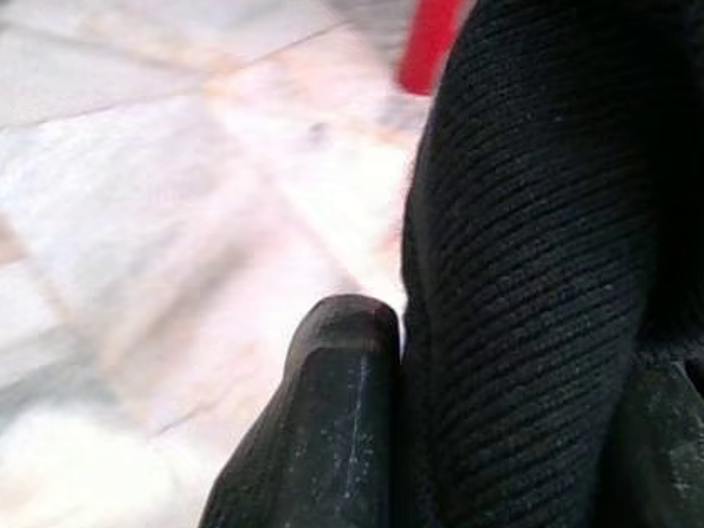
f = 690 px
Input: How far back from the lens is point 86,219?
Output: Judging by eye, point 86,219 is 0.921 meters from the camera.
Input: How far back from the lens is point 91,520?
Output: Judging by eye, point 91,520 is 0.723 meters from the camera.
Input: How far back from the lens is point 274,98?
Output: Judging by eye, point 274,98 is 1.058 meters from the camera.
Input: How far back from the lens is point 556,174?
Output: Judging by eye, point 556,174 is 0.059 meters from the camera.
